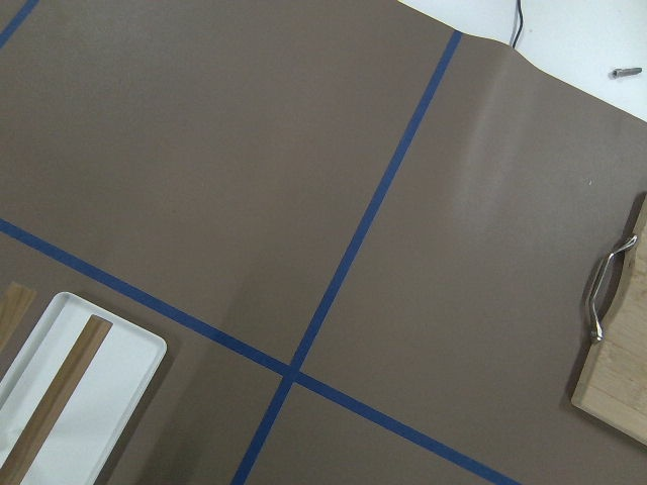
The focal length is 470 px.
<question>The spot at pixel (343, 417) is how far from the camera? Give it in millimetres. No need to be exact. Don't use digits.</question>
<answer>Four hundred eight millimetres.</answer>
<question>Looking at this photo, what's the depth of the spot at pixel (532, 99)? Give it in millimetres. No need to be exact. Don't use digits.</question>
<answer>Four hundred ninety-seven millimetres.</answer>
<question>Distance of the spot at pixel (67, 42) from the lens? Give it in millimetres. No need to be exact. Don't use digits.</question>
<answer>Four hundred sixty-five millimetres.</answer>
